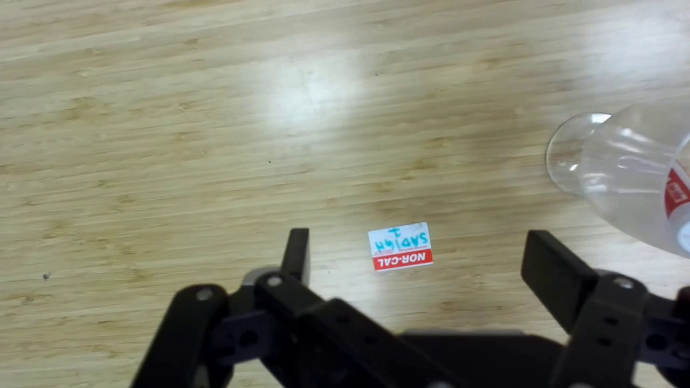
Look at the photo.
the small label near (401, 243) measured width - 2.0 inches
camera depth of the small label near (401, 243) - 13.4 inches
